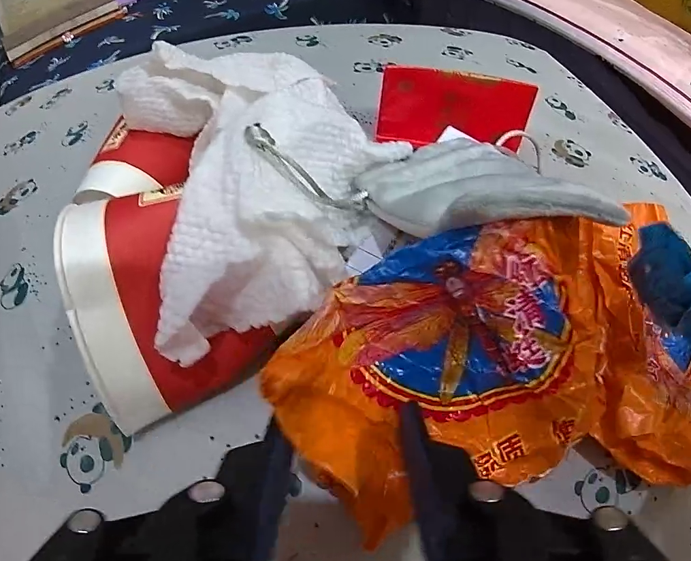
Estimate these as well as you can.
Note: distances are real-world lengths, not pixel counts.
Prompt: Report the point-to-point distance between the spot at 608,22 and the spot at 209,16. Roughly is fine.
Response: ~54 centimetres

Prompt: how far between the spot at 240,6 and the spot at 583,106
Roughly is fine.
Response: ~50 centimetres

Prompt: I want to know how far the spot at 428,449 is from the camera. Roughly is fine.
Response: ~9 centimetres

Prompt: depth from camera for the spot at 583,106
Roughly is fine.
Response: ~30 centimetres

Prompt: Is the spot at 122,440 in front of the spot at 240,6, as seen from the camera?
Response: yes

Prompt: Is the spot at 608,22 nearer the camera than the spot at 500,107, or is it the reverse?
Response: the spot at 500,107

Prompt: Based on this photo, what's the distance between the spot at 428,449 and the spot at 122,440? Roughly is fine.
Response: ~12 centimetres

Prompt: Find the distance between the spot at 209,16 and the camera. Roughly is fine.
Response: ~49 centimetres

